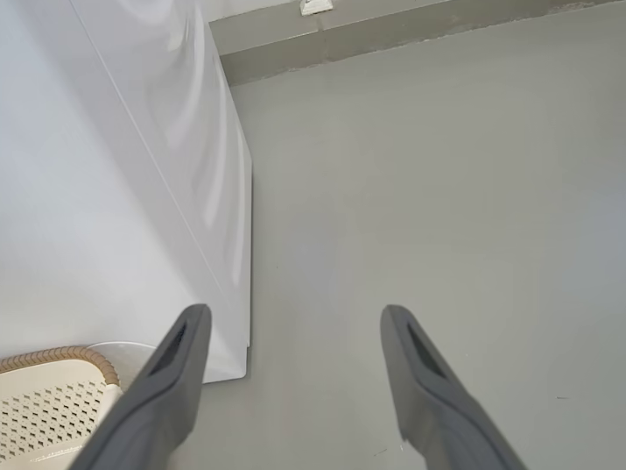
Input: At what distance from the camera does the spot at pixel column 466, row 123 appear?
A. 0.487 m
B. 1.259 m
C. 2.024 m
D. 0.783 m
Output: D.
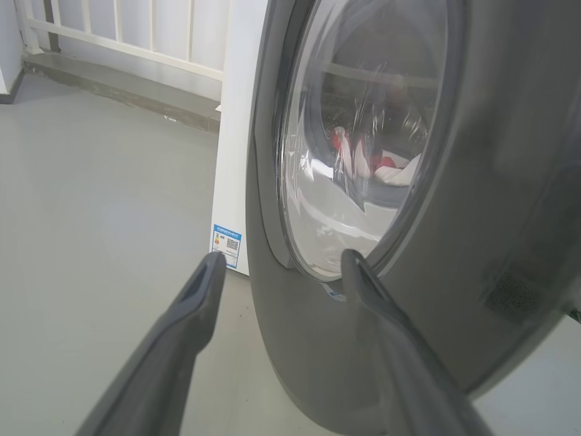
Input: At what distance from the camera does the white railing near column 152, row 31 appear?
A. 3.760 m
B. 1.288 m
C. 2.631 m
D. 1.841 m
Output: B.
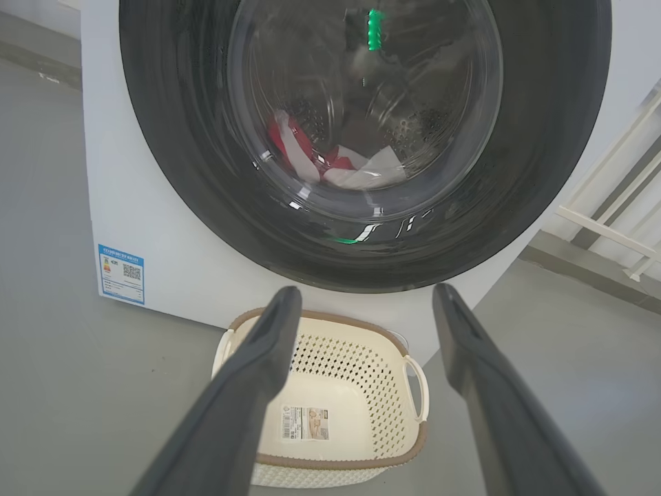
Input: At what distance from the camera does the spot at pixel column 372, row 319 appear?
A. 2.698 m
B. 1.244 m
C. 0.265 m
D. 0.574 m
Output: D.
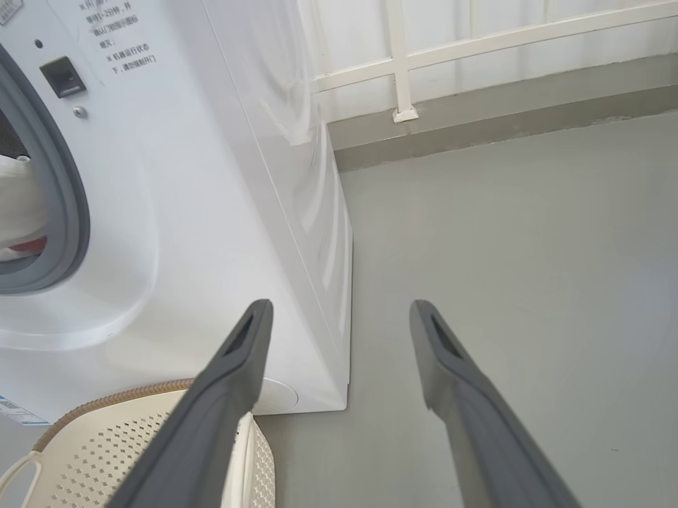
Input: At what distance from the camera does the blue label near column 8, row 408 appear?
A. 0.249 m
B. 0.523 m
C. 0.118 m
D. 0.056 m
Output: B.
